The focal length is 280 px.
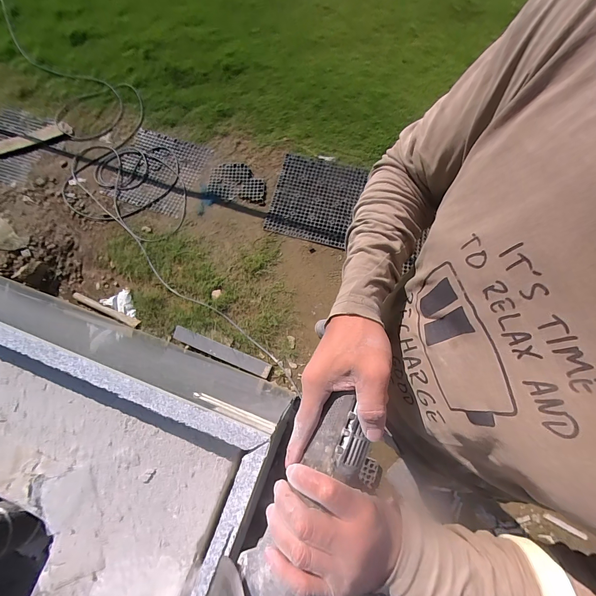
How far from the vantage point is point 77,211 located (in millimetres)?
1463

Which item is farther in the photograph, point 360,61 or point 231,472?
point 360,61

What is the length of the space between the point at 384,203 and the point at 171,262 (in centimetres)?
134.4

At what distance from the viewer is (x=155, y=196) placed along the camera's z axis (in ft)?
4.983

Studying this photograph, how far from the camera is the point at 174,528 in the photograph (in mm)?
303

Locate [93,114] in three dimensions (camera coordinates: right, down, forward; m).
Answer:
(-1.109, -0.992, 1.541)

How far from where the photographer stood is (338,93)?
160.6cm

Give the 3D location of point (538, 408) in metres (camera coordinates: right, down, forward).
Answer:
(0.151, 0.069, 0.178)

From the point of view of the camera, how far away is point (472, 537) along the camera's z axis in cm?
27.7

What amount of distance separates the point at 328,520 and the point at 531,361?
0.189 metres

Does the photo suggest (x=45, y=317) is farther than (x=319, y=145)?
No

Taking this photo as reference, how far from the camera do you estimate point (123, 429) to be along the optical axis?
1.075 ft

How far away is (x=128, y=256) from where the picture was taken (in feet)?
4.700

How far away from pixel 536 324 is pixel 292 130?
1.705m

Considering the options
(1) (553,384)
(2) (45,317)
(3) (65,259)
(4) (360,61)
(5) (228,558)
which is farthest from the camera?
(4) (360,61)

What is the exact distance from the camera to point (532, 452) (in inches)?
7.21

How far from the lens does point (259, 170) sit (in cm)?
158.6

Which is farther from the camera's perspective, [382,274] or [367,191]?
[367,191]

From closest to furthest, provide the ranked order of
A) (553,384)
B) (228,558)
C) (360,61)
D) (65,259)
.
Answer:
(553,384) → (228,558) → (65,259) → (360,61)

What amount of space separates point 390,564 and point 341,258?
1.311m

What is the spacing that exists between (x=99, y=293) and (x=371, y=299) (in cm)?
154.6

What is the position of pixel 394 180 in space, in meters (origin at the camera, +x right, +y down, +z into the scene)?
(0.111, -0.134, 0.327)

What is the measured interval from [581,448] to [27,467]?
496 millimetres
